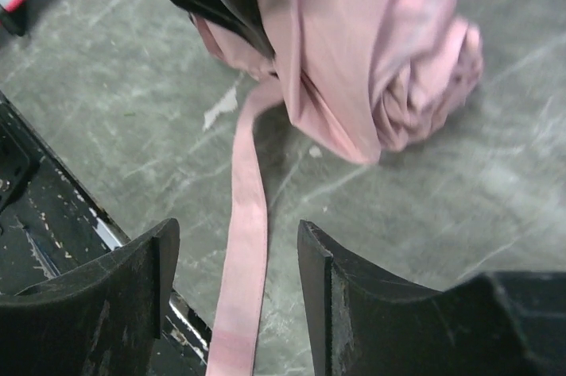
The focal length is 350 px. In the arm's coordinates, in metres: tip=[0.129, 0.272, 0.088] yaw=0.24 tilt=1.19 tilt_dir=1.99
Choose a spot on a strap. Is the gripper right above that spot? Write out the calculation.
Strap: pixel (250, 212)
Where the gripper would land: (290, 247)
Error right in the picture: about -0.025 m
Error up in the picture: about 0.023 m
Picture right, in the arm's axes = (cos(yaw), sin(yaw)) = (cos(0.24), sin(0.24)) = (0.971, 0.238)
Picture up, in the arm's axes = (-sin(yaw), cos(yaw)) = (-0.238, 0.971)
Move = error right * picture right + error up * picture up = -0.025 * (0.971, 0.238) + 0.023 * (-0.238, 0.971) = (-0.030, 0.016) m
New position = tip + move = (0.129, 0.272) + (-0.030, 0.016) = (0.099, 0.288) m
Distance to move = sqrt((-0.030)^2 + 0.016^2) = 0.034 m
Lined up (within 0.02 m)? 0.034 >= 0.02, so no
